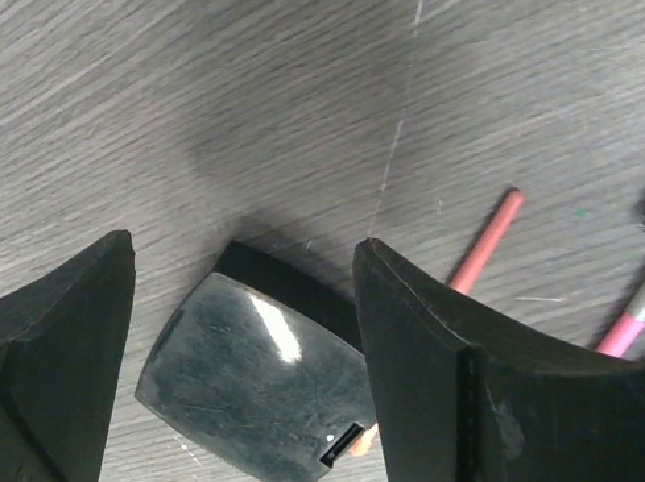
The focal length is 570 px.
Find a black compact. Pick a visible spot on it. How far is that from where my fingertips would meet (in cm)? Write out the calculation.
Where the fingertips would meet: pixel (241, 250), depth: about 14.9 cm
Black compact: pixel (253, 378), depth: about 16.7 cm
Forward = object depth - fingertip depth = 16.7 - 14.9 = 1.8 cm
Right of the fingertips: about 0.3 cm
Down from the fingertips: about 4.0 cm
Straight-line distance = sqrt(forward^2 + right^2 + down^2) = sqrt(1.8^2 + 0.3^2 + 4.0^2) = 4.4 cm
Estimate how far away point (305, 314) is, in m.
0.156
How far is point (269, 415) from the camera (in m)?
0.171
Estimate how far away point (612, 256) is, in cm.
14.7
